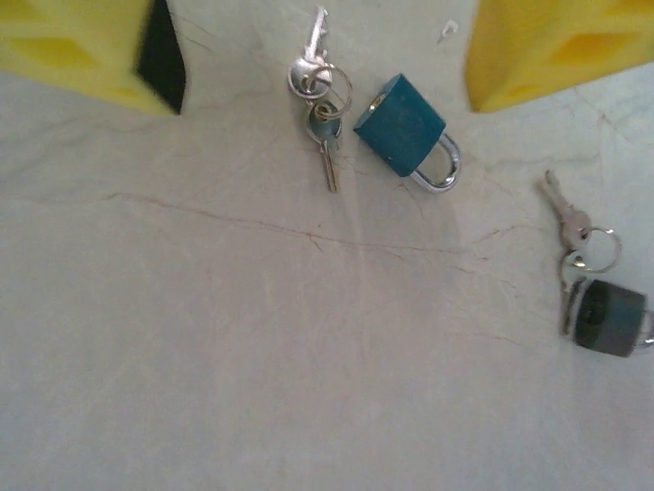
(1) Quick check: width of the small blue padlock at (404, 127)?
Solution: 0.024 m
